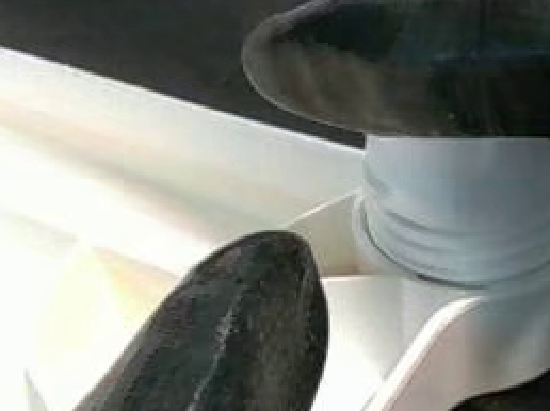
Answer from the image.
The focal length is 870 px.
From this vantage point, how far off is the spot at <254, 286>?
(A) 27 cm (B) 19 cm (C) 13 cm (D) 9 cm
D

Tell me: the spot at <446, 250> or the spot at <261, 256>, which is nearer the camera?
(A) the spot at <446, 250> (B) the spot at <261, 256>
B

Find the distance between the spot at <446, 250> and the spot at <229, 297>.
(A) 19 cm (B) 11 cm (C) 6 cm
B

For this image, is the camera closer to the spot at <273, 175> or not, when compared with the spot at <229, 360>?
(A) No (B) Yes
A

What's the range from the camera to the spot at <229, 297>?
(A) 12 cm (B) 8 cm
B

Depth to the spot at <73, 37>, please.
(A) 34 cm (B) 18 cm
A

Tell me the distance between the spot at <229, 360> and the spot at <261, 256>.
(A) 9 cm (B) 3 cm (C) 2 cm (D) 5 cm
C

